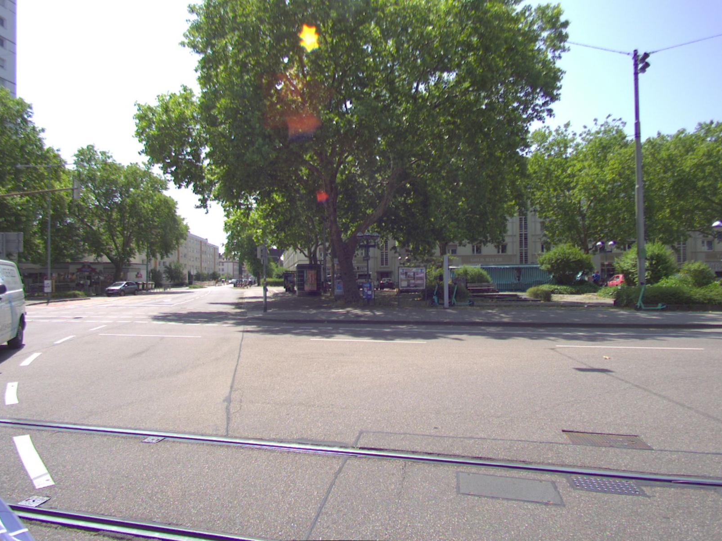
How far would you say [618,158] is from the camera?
142ft

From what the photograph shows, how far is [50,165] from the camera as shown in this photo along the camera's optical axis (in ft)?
123

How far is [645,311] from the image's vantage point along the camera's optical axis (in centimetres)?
1830

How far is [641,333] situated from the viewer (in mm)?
12954

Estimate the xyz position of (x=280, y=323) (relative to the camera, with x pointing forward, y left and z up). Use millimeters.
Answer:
(16412, 2976, -1886)

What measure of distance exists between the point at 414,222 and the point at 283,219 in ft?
50.4

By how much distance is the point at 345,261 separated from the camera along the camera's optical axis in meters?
26.0

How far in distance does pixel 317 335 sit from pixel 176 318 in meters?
8.48

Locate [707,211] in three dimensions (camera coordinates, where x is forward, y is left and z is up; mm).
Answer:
(55604, -41145, 6802)

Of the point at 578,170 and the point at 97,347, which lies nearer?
the point at 97,347

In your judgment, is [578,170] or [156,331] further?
[578,170]

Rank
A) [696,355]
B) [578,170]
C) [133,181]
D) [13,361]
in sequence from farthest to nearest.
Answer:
[133,181] > [578,170] > [696,355] > [13,361]

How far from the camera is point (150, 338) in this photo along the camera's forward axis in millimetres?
11217

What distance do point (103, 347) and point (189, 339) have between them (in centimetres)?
193

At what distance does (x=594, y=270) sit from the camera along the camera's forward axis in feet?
121

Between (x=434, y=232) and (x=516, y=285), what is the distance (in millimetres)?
12546

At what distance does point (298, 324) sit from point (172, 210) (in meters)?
48.6

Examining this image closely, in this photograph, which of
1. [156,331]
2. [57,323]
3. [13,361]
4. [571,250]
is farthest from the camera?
[571,250]

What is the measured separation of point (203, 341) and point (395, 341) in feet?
15.2

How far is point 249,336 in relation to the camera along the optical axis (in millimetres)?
11625

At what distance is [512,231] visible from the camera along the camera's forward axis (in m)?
71.4

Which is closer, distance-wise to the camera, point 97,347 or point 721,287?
point 97,347

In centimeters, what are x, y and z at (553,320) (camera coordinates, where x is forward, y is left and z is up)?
(1573, -653, -167)
